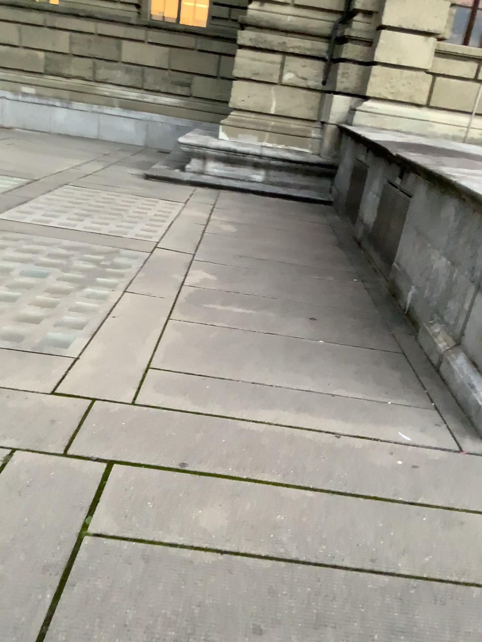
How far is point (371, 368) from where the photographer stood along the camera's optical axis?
3.46m

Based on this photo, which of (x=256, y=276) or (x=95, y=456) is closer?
(x=95, y=456)

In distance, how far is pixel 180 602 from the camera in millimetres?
1681

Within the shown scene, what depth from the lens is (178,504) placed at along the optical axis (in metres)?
2.08

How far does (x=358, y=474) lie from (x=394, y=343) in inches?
67.1

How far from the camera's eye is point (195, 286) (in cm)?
441

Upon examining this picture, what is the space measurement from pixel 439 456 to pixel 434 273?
178 cm

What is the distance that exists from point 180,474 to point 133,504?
0.86ft

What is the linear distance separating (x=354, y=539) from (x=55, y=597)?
1083 mm

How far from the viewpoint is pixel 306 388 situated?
10.1ft

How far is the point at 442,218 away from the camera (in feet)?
13.1

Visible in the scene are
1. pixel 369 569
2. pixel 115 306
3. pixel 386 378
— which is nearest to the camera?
pixel 369 569

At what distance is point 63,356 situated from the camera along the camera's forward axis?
9.89ft

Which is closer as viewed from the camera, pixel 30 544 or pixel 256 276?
pixel 30 544

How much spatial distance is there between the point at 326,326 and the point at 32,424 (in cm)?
230

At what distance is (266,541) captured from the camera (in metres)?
1.97

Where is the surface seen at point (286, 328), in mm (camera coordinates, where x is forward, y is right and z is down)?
(3855, 334, 106)

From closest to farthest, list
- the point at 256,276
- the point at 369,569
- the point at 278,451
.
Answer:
the point at 369,569
the point at 278,451
the point at 256,276

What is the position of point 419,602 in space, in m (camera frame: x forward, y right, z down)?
(1.82, 0.61, 0.98)

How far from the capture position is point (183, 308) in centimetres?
393

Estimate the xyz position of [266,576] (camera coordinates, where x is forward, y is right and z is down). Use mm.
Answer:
(1818, 89, 899)

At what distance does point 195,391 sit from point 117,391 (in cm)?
41

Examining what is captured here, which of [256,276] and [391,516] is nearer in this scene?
[391,516]
